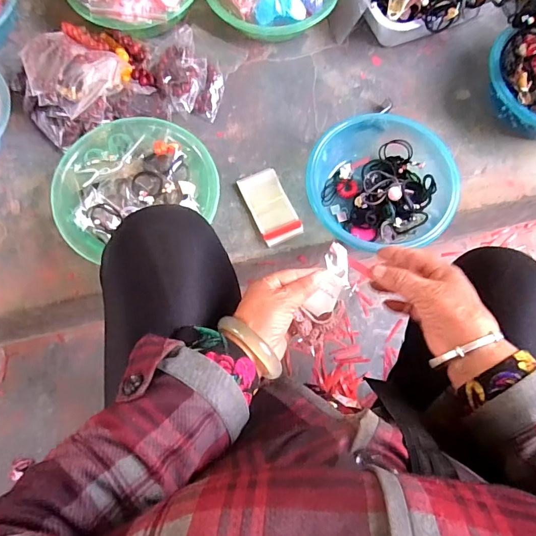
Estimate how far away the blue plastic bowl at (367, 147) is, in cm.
63.9
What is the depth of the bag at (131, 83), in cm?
66.2
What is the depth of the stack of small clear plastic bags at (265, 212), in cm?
65.9
